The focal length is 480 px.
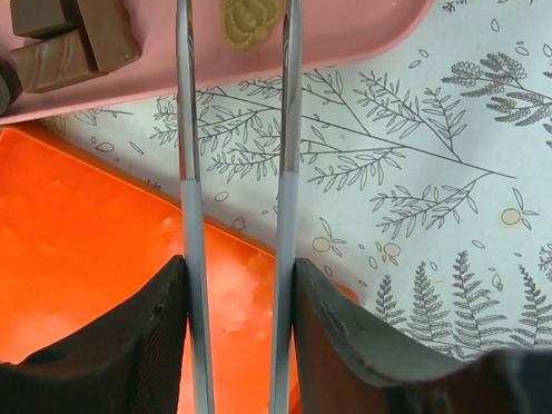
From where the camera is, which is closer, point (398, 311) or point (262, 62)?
point (262, 62)

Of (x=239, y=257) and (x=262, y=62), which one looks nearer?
(x=262, y=62)

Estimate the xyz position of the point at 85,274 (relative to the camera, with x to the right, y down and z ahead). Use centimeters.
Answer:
(-9.9, 3.5, 24.3)

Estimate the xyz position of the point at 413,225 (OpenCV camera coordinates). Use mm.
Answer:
(65, 9, 233)

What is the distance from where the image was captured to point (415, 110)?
0.216 m

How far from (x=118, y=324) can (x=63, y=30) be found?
154 mm

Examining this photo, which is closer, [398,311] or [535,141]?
[535,141]

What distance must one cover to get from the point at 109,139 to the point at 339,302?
6.22 inches

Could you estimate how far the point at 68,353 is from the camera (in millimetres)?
74

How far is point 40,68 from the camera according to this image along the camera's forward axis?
0.195m

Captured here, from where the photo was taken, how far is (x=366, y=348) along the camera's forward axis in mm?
79

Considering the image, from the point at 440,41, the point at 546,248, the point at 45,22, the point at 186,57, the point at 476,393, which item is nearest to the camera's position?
the point at 476,393

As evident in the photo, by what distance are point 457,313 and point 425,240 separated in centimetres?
4.4

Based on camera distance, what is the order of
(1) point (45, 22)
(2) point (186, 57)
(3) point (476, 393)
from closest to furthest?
1. (3) point (476, 393)
2. (2) point (186, 57)
3. (1) point (45, 22)

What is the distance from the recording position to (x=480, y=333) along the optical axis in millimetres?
251

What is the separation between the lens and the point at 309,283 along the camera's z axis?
0.383 feet

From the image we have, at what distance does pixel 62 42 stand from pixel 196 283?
0.403 ft

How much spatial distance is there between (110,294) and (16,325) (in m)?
0.060

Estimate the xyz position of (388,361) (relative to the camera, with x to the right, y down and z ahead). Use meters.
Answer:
(0.017, 0.023, 0.073)

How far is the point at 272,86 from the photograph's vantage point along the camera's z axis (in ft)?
0.701

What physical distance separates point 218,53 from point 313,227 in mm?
91

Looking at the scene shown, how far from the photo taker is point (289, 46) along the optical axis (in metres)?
0.137

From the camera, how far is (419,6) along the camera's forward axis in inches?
7.58
